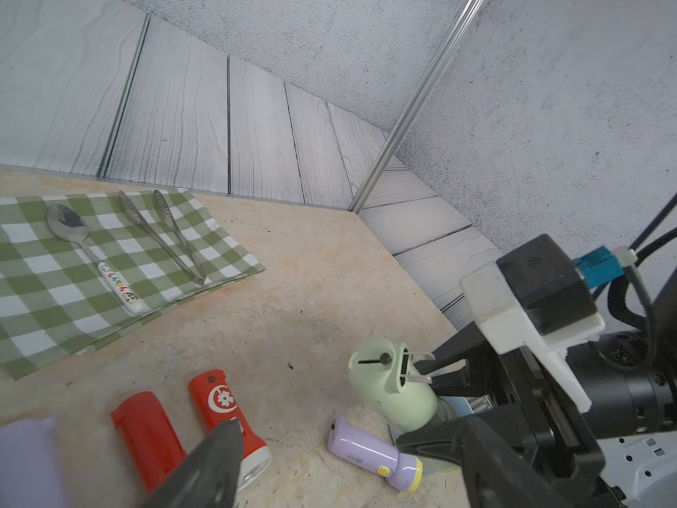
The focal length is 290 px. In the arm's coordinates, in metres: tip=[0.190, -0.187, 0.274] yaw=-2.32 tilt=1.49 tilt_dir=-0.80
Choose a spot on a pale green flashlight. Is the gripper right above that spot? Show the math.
Pale green flashlight: pixel (394, 391)
Going straight down, the gripper lands: below the image
Gap right in the image ≈ 0.060 m
Gap up in the image ≈ 0.059 m
Image right, in the arm's axes = (cos(yaw), sin(yaw)) = (cos(-2.32), sin(-2.32)) = (-0.681, -0.732)
Image up, in the arm's axes = (-sin(yaw), cos(yaw)) = (0.732, -0.681)
Move = gap right × image right + gap up × image up = 0.060 × (-0.681, -0.732) + 0.059 × (0.732, -0.681) = (0.002, -0.084) m
New position = tip + move = (0.190, -0.187) + (0.002, -0.084) = (0.192, -0.271) m
Length of the move = √(0.002² + (-0.084)²) = 0.084 m
Lined up (within 0.02 m)? 0.084 ≥ 0.02, so no
